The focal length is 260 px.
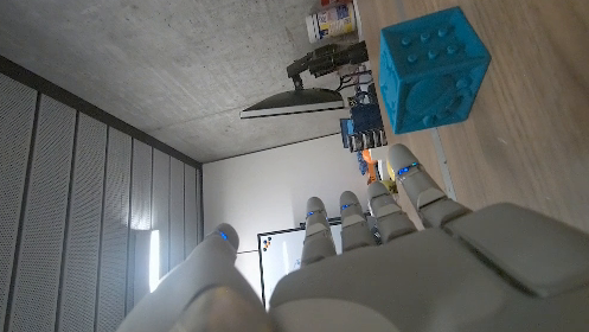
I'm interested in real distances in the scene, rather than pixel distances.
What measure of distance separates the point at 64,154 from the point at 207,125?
35.52 inches

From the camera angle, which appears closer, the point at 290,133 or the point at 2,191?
the point at 2,191

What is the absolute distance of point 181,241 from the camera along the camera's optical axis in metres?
2.21

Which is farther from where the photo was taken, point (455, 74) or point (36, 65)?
point (36, 65)

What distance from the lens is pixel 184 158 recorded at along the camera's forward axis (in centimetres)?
246.3

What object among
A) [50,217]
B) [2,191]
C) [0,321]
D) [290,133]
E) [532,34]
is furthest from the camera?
[290,133]

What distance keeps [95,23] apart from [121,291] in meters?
1.37

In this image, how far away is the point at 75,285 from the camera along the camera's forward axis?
1325 millimetres

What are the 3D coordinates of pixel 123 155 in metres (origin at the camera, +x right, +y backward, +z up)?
(-1.191, -1.800, 0.061)

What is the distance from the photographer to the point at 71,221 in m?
1.38

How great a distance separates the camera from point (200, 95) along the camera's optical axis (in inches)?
67.50

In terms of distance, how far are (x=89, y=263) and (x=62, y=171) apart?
0.49 meters

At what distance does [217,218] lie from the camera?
2.56 meters

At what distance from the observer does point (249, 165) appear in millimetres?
2629

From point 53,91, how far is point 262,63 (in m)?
1.15

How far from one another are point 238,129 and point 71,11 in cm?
123.9

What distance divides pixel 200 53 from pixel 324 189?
1469 mm

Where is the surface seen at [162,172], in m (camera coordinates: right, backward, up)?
(-1.094, -2.147, -0.054)

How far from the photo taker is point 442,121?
0.21 metres

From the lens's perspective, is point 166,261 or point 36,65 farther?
point 166,261

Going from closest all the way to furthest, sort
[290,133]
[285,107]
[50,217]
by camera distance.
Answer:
[285,107]
[50,217]
[290,133]

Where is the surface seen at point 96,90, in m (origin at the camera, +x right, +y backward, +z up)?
(-1.166, -1.534, 0.404)

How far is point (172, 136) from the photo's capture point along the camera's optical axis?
2.15m
